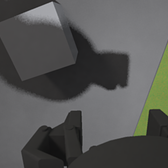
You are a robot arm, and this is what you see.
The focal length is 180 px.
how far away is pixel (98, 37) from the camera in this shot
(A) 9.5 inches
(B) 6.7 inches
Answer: B
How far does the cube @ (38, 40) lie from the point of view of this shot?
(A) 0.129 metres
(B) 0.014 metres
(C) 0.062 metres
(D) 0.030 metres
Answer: A
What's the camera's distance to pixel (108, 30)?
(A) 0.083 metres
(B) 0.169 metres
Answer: B
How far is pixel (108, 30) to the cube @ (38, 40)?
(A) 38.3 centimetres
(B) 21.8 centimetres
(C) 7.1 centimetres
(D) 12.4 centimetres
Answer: C
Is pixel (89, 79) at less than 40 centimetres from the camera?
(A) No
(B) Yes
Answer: B
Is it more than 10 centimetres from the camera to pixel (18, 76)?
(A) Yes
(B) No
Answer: A
